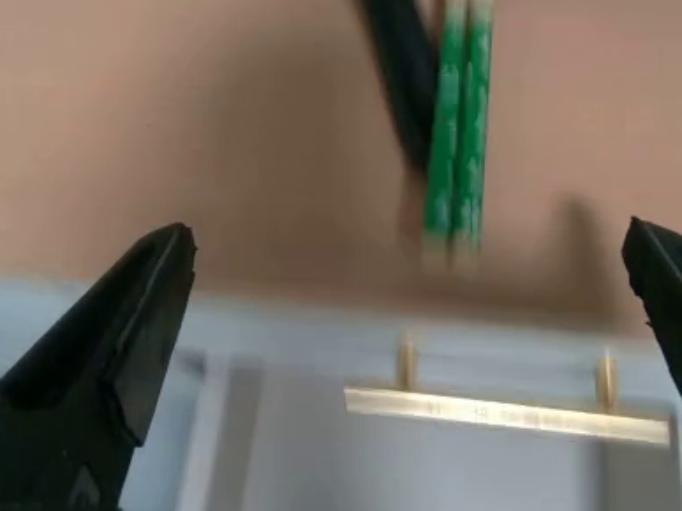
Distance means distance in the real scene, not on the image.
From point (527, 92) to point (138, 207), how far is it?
0.453 ft

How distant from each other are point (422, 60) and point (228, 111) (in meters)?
0.067

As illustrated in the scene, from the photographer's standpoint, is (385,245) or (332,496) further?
(332,496)

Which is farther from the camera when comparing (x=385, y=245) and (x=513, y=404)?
(x=513, y=404)

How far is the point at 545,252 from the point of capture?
178 millimetres

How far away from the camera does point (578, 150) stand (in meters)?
0.191

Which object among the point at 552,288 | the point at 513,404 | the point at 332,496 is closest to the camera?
the point at 552,288

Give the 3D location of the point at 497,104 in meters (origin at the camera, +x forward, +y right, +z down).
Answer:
(0.199, 0.055, -0.053)

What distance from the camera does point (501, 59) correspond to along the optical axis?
206mm

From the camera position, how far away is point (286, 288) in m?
0.175

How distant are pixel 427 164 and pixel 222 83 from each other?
3.01 inches

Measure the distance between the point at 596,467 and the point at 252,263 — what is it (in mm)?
495

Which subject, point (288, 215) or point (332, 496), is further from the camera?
point (332, 496)

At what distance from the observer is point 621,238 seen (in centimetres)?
17.9

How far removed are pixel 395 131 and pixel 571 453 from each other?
47.0cm

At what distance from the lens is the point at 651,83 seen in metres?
0.199

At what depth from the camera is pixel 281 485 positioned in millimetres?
539

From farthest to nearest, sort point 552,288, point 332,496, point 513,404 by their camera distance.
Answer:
point 332,496
point 513,404
point 552,288

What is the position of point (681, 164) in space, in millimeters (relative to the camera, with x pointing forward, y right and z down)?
(187, 114, -31)

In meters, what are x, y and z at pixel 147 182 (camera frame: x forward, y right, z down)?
(0.189, -0.062, -0.024)

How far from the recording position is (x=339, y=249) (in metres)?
0.180

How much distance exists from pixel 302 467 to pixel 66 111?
434 millimetres

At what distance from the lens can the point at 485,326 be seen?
171 millimetres
